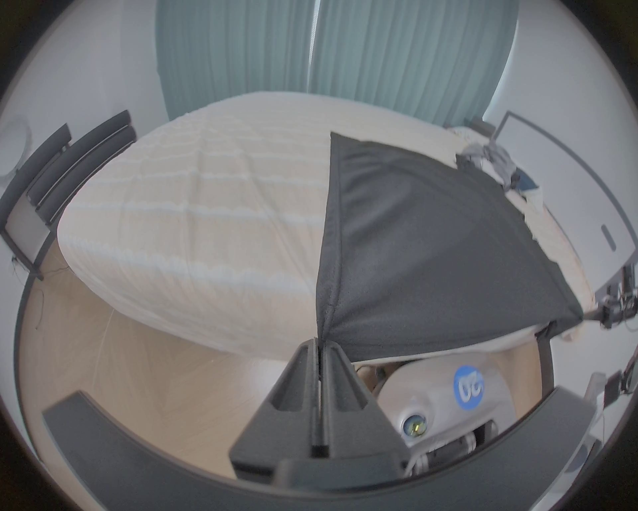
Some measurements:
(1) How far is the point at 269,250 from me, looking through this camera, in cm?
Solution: About 15.9 cm.
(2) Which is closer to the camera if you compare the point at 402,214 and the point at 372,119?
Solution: The point at 402,214.
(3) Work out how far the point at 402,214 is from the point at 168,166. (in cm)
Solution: About 39.6 cm.
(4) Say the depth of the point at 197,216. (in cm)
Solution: About 17.1 cm.
